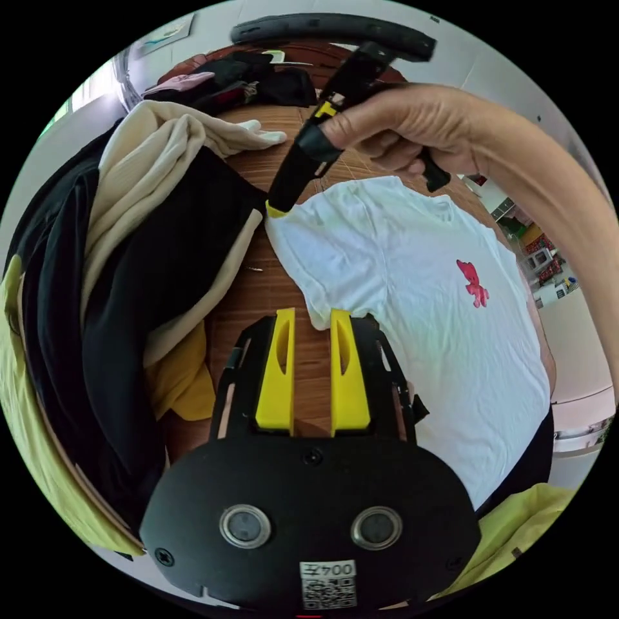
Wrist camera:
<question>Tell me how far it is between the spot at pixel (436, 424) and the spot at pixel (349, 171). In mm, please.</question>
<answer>Roughly 572mm.</answer>
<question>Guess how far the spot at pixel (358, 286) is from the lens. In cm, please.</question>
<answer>Roughly 24.6cm.</answer>
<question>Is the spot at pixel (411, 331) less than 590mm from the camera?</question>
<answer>yes</answer>
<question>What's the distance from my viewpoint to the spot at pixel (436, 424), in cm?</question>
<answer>19.6cm from the camera.</answer>
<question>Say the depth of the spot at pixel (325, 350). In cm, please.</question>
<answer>Estimated at 22.3cm.</answer>
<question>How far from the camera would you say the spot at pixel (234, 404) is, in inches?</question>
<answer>Maybe 2.5in.</answer>
